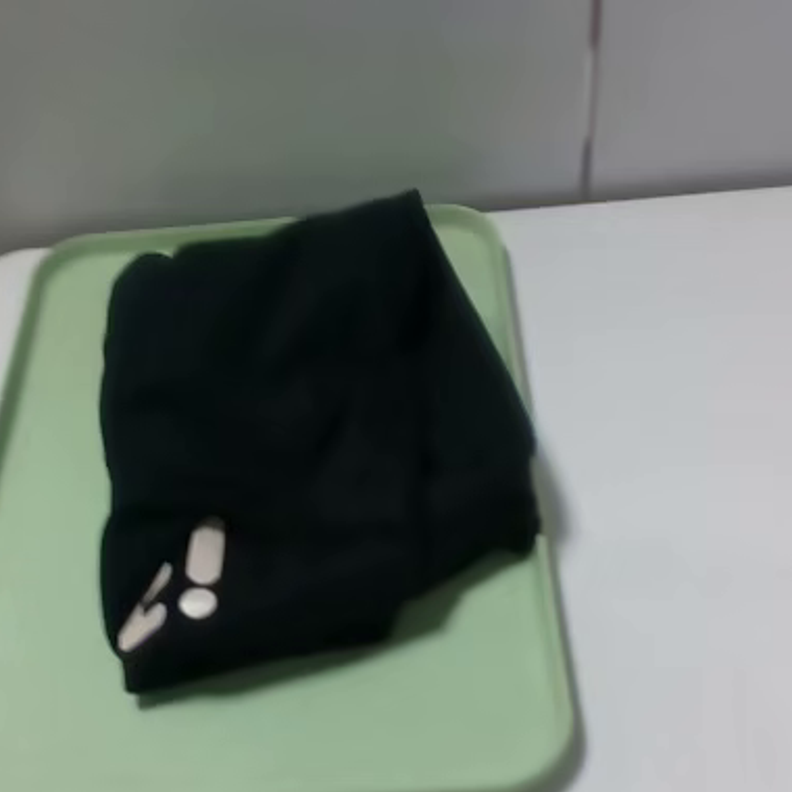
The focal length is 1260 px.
### Compared to the tray located at (30,740), does the cloth located at (313,401) lie to the left or the right in this wrist-camera image?
A. right
B. left
A. right

### In the image, should the cloth located at (313,401) move up or down to reach the tray located at (30,740)?
A. up
B. down
B. down

### Is the 90mm finger gap too small to fit the cloth located at (313,401)?
A. No
B. Yes
B. Yes

